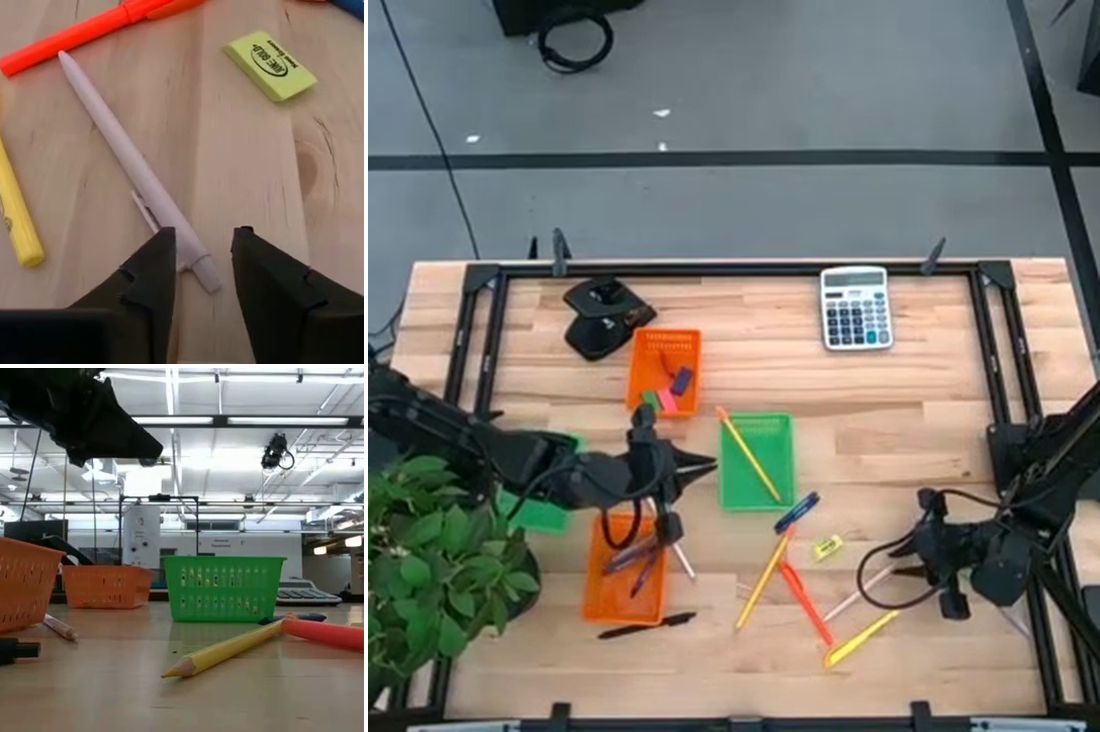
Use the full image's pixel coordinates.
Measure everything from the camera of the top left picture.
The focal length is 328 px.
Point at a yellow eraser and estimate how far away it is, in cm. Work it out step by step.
Location: (270, 65)
Endpoints: (253, 81), (284, 50)
Apparent size = √((284 − 253)² + (81 − 50)²) = 44 px
True size ≈ 2.2 cm
Depth = focal length × true size ÷ apparent size = 328 × 2.2 ÷ 44 = 16.4 cm
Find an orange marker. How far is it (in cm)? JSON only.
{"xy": [99, 31], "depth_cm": 17.9}
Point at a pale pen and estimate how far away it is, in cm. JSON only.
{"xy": [135, 172], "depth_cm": 13.5}
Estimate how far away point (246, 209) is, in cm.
12.8
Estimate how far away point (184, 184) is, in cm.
13.6
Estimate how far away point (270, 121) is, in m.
0.147
